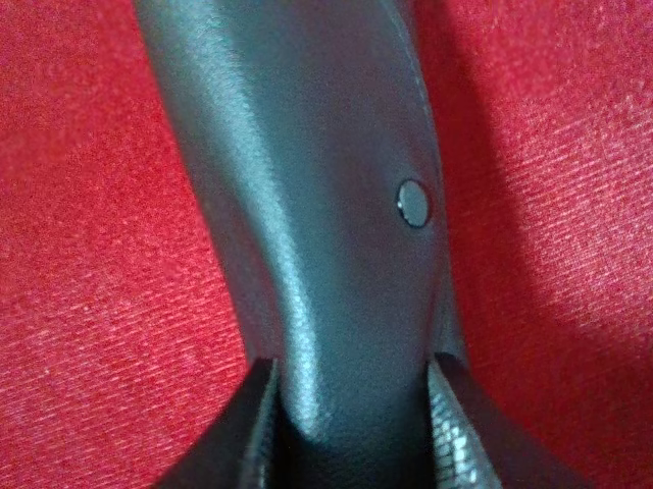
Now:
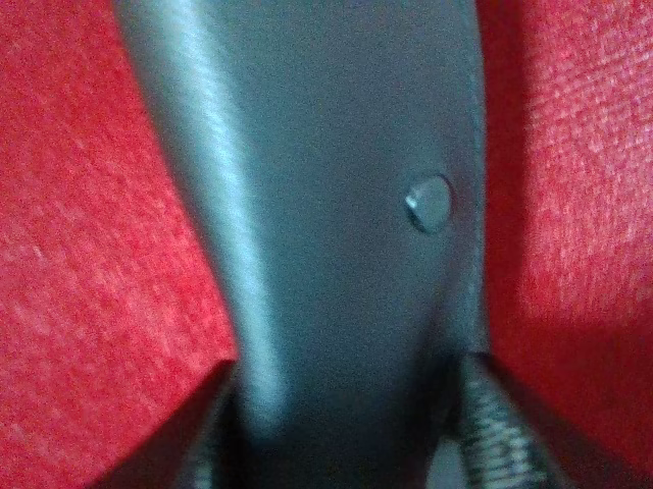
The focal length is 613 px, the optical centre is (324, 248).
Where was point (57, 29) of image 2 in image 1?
[112, 135]
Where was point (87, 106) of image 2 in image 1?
[131, 193]
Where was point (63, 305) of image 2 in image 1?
[102, 351]
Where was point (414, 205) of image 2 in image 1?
moved
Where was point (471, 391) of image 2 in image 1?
moved
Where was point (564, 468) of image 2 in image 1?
on the gripper
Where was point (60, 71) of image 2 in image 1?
[112, 167]
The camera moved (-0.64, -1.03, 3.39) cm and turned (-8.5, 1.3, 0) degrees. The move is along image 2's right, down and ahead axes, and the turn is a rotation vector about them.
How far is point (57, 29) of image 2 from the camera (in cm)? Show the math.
In image 1: (112, 135)
Lens distortion: small
Corrected for the turn = (112, 135) rotated by (8.5, -1.3, 0) degrees = (87, 36)
Disparity in x = 87 - 57 = 30 px
Pixels from centre = 87 - 324 = -237 px
Depth = (focal length × move right - pixels from centre × move ahead) / disparity = (613 × (-0.64) - (-237) × 3.39) / 30 = (-392.32 - (-803.43)) / 30 = 411.11 / 30 = 13.7 cm
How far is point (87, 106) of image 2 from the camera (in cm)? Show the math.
In image 1: (131, 193)
Lens distortion: small
Corrected for the turn = (131, 193) rotated by (8.5, -1.3, 0) degrees = (111, 99)
Disparity in x = 111 - 87 = 24 px
Pixels from centre = 111 - 324 = -213 px
Depth = (focal length × move right - pixels from centre × move ahead) / disparity = (613 × (-0.64) - (-213) × 3.39) / 24 = (-392.32 - (-722.07)) / 24 = 329.75 / 24 = 13.7 cm
